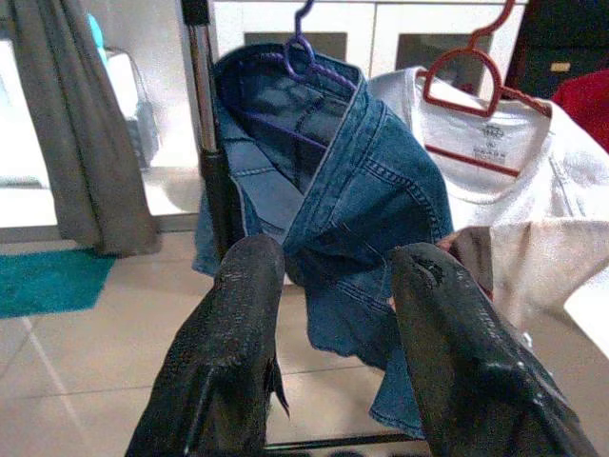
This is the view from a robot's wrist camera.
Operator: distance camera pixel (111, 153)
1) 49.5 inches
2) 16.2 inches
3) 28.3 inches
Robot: 1)
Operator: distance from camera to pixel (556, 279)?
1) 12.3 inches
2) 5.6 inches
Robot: 1)
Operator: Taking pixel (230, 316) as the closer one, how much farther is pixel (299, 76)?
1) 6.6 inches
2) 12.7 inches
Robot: 2)
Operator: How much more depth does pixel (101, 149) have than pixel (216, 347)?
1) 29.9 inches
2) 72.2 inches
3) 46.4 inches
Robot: 3)
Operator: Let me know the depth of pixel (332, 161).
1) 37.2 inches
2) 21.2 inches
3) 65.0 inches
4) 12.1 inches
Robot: 4)
